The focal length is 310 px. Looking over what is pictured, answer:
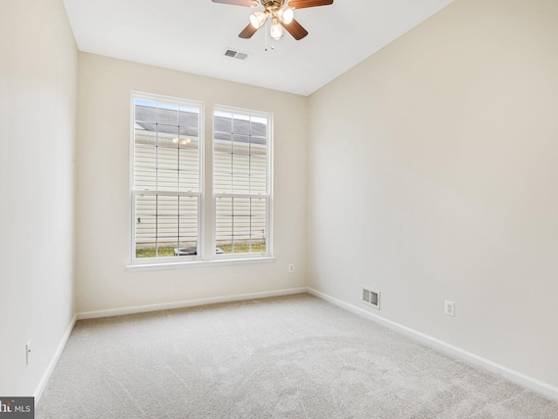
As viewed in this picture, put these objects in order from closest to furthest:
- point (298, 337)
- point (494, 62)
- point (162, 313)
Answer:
point (494, 62), point (298, 337), point (162, 313)

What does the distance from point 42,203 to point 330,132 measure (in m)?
3.24

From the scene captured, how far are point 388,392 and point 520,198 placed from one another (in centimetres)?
162

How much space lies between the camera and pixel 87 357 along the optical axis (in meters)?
2.53

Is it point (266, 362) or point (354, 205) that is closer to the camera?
point (266, 362)

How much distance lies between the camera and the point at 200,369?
7.73ft

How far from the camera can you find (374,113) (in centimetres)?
345

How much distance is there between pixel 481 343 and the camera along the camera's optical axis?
240cm

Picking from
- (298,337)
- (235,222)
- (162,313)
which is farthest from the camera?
(235,222)

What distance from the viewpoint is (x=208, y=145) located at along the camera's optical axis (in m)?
4.06

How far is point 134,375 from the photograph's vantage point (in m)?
2.27

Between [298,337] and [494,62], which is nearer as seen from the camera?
[494,62]

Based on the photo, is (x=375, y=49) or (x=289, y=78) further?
(x=289, y=78)

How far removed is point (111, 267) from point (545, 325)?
3.96 meters

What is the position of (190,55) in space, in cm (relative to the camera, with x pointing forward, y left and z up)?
(348, 100, 172)

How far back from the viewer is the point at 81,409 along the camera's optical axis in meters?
1.88

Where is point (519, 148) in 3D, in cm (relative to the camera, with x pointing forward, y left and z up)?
(220, -170, 43)

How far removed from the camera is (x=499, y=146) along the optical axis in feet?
7.56

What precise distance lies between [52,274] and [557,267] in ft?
11.6

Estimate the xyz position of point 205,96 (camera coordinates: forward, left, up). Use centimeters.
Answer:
(403, 95, 146)

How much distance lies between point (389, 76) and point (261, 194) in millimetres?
2189

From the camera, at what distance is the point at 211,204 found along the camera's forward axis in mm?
4072

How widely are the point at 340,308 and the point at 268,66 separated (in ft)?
10.1
